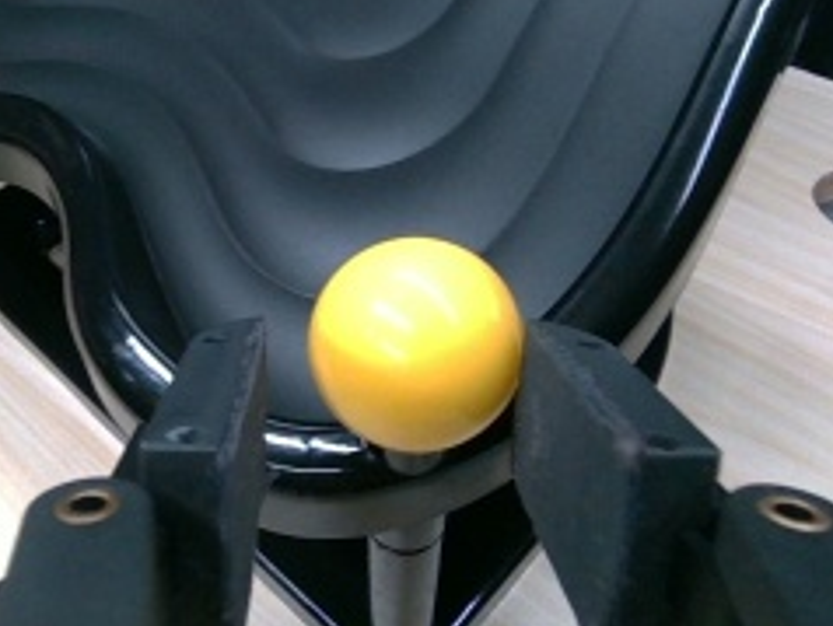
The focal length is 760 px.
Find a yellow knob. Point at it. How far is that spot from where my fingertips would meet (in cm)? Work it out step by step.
Where the fingertips would meet: at (378, 366), depth ≈ 11.2 cm
Yellow knob: at (418, 330), depth ≈ 10.8 cm
Forward = object depth - fingertip depth = 10.8 - 11.2 = -0.4 cm
Right of the fingertips ≈ 0.5 cm
Down from the fingertips ≈ -0.5 cm
Distance = sqrt(forward^2 + right^2 + down^2) = sqrt((-0.4)^2 + 0.5^2 + (-0.5)^2) = 0.8 cm
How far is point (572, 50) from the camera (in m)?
0.150
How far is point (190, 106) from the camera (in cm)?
18.7
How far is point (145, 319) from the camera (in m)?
0.152
